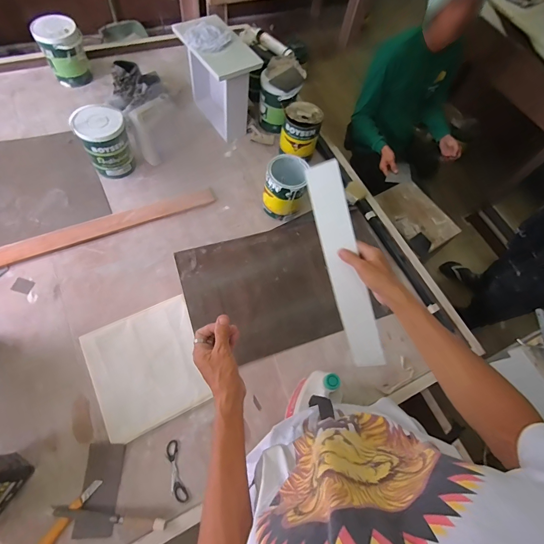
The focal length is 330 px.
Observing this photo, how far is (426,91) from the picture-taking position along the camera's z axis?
1477 millimetres

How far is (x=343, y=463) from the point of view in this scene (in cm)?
32.2

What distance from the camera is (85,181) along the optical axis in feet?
4.342

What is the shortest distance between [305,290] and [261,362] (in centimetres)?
31.6

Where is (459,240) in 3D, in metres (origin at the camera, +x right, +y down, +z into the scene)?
(1.057, -0.177, 1.832)

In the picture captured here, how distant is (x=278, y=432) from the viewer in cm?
56.9

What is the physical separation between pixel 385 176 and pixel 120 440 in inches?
53.85

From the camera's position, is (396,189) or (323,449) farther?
(396,189)

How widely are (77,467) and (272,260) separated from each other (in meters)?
0.851

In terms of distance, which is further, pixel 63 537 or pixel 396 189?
pixel 396 189

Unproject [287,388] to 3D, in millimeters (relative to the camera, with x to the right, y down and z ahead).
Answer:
(50, 379, 1061)

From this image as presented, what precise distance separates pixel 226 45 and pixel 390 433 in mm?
1437

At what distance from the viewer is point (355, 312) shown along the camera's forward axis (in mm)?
626

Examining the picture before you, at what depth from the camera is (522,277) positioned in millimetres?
1175

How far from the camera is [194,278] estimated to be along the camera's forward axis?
1.144 meters

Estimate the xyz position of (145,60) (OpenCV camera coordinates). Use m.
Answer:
(-0.645, -1.077, 1.655)

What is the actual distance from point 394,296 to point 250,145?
3.954 ft

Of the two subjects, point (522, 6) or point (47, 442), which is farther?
point (522, 6)

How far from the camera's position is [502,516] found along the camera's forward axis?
20.6 cm

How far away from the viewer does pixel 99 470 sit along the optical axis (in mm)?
885

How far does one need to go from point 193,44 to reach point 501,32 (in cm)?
134.8

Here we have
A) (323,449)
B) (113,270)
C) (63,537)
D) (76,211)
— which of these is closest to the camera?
(323,449)

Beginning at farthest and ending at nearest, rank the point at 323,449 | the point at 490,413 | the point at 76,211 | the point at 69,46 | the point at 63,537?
the point at 69,46
the point at 76,211
the point at 63,537
the point at 490,413
the point at 323,449
